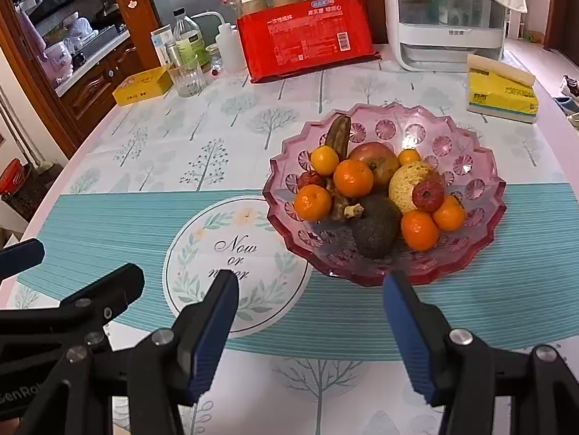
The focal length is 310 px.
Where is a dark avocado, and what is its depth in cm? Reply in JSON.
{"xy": [375, 226], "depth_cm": 30.7}
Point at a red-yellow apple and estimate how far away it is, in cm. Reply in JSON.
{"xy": [378, 158], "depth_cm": 37.1}
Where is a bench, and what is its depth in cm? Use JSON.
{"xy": [537, 276], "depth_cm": 28.7}
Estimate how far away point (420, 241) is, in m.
0.300
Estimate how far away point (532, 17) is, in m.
2.208
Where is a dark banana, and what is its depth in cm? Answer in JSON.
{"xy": [338, 134], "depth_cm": 37.6}
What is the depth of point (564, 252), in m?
0.295
